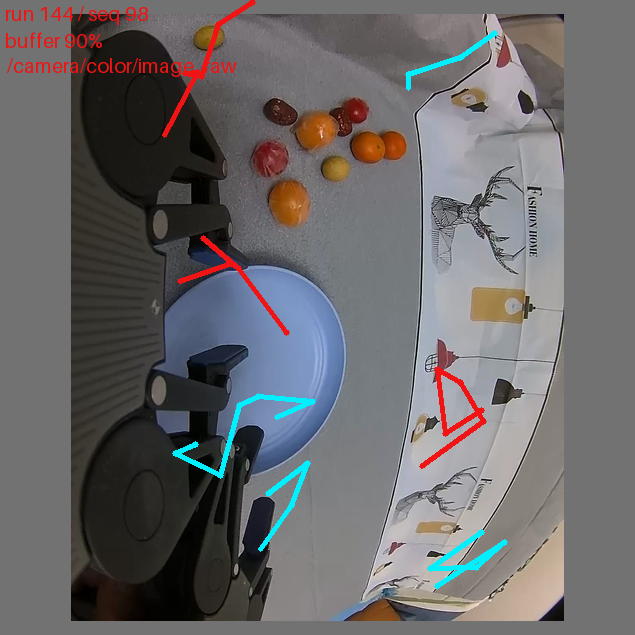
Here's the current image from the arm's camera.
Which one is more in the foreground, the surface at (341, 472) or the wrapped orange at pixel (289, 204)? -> the wrapped orange at pixel (289, 204)
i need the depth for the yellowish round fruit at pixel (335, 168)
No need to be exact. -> 25 cm
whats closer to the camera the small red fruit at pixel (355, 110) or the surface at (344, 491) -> the small red fruit at pixel (355, 110)
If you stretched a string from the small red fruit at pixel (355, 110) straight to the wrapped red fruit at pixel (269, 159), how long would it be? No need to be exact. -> 13 cm
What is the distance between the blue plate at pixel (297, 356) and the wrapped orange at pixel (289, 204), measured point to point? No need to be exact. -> 14 cm
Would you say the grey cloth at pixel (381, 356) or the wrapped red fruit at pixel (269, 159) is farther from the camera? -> the grey cloth
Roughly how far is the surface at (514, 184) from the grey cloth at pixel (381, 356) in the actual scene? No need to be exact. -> 38 cm
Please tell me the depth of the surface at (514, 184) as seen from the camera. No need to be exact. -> 36 cm
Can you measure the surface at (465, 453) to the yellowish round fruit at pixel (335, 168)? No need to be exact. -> 59 cm
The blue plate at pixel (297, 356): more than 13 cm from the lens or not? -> yes
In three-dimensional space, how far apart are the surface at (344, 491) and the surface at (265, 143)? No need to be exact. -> 47 cm
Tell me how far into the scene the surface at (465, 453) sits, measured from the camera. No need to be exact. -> 48 cm
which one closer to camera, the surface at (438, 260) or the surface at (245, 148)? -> the surface at (245, 148)
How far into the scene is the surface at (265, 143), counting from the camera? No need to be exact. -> 20 cm
